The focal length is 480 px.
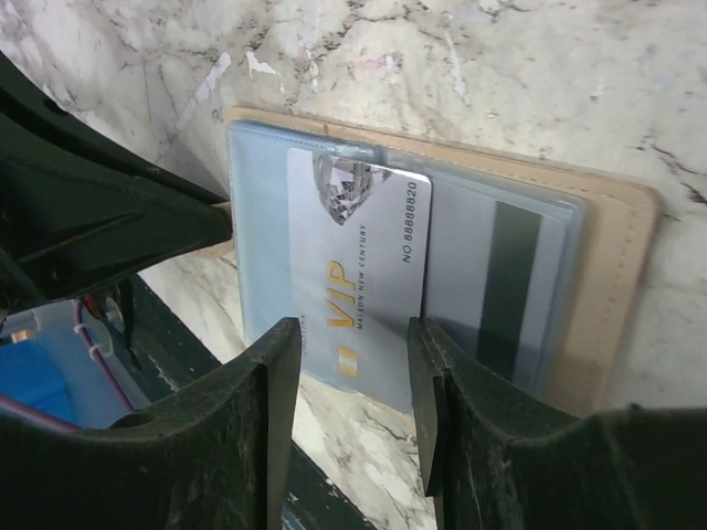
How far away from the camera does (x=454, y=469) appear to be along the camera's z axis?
0.078 metres

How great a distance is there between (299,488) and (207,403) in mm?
210

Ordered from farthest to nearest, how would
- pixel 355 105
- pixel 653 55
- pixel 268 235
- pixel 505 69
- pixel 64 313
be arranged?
pixel 64 313
pixel 268 235
pixel 355 105
pixel 505 69
pixel 653 55

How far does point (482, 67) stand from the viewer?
11.7 centimetres

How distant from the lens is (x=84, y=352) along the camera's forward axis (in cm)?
54.3

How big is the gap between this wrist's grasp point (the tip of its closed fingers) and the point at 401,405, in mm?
41

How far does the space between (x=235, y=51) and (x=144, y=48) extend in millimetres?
80

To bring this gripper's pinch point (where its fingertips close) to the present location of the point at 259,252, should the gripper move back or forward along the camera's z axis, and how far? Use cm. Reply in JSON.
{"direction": "forward", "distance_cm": 4.0}

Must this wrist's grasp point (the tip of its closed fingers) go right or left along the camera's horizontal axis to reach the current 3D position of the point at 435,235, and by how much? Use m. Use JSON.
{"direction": "right", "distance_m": 0.022}

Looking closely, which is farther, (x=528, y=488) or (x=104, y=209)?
(x=104, y=209)

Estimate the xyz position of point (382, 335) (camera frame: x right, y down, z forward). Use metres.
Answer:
(0.010, 0.024, 0.162)

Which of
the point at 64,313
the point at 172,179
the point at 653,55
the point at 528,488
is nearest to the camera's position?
the point at 528,488

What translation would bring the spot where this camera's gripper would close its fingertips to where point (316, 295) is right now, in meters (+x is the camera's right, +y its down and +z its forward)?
(-0.014, -0.008, 0.027)

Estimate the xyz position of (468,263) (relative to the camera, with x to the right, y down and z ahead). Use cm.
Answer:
(3.2, 0.0, 13.0)

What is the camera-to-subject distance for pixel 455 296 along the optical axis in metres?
0.136

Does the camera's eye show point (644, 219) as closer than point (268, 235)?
Yes

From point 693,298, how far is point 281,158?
0.412 ft

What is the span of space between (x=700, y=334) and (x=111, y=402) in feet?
1.844

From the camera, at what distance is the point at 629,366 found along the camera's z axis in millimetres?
112

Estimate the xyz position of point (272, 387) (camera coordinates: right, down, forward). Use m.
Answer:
(-0.018, 0.027, 0.106)

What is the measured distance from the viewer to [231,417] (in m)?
0.079

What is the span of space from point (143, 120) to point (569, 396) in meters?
0.246

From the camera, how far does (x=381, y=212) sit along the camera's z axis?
0.474ft

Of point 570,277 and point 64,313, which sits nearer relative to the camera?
point 570,277

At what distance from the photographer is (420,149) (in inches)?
5.44

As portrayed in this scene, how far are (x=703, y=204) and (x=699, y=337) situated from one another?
2.9 centimetres

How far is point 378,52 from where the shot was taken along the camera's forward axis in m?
0.138
